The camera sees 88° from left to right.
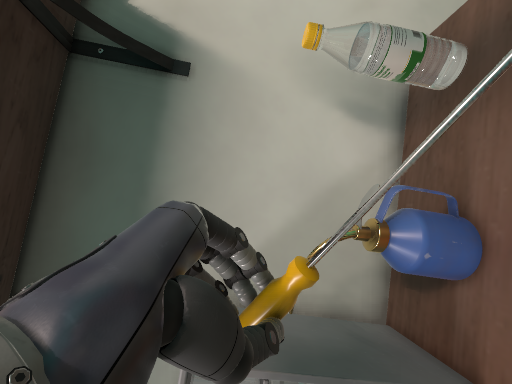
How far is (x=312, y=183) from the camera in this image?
44.6cm

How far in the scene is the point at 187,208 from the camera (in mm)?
130

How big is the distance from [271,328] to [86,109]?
0.435 m

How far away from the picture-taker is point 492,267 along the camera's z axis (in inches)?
10.85

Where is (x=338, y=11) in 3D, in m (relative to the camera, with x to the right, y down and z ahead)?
(0.150, -0.327, 0.479)

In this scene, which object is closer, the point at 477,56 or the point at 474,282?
the point at 474,282

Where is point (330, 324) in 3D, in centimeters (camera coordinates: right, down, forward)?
(10.8, 19.2, 38.3)

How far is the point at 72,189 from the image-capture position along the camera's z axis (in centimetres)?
40.3

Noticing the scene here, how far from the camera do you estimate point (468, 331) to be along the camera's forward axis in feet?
0.951

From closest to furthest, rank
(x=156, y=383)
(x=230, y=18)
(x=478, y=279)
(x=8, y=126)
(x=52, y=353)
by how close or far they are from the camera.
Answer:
(x=52, y=353), (x=478, y=279), (x=8, y=126), (x=156, y=383), (x=230, y=18)

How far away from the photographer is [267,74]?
0.453 metres

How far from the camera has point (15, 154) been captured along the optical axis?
1.143ft

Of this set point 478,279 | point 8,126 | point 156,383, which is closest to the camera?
point 478,279

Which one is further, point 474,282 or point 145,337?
point 474,282

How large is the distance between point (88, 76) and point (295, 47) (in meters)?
0.346

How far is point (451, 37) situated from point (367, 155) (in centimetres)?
20.1

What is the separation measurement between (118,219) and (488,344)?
48.2 cm

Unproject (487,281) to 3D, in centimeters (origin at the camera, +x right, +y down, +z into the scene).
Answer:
(24.4, 9.4, 27.8)

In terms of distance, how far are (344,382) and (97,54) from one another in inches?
21.56

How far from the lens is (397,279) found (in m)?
0.417

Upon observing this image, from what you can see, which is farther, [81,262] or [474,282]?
[474,282]

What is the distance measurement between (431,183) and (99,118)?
0.511m

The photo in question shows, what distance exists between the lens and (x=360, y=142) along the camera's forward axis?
0.462m
